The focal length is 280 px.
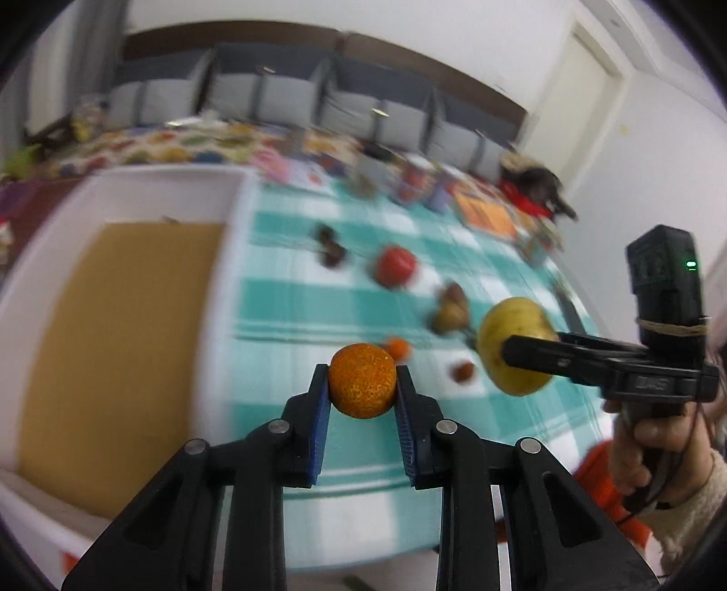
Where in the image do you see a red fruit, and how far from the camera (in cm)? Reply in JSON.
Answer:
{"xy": [394, 268], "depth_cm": 40.2}

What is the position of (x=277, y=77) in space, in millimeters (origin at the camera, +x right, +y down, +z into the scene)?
(-372, -1009, 927)

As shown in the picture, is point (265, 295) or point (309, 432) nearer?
point (309, 432)

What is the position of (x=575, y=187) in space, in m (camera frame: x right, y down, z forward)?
(1.911, -1.002, 1.782)

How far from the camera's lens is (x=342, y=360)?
0.410ft

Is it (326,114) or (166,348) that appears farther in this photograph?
(326,114)

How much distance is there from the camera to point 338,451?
0.826ft

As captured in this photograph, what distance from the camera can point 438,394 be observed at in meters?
0.330

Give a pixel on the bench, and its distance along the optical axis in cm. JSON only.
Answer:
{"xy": [291, 523], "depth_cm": 19.0}

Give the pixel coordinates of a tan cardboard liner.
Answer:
(114,346)

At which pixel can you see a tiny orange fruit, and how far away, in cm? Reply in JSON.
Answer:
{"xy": [399, 348], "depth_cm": 33.5}

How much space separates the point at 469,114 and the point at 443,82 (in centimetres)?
24.0

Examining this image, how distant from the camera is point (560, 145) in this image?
1677 millimetres

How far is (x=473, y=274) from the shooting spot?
0.537 meters

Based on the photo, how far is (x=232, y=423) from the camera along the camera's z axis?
239 mm

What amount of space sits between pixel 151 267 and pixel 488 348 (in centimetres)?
41.9

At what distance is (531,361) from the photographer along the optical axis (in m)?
0.147

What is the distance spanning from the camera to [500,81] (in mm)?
1231

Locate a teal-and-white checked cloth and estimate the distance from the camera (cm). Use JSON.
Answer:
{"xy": [364, 291], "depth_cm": 41.2}

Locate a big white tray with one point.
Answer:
(232, 214)

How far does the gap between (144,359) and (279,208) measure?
363 millimetres

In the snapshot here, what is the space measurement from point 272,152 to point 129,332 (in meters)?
0.822
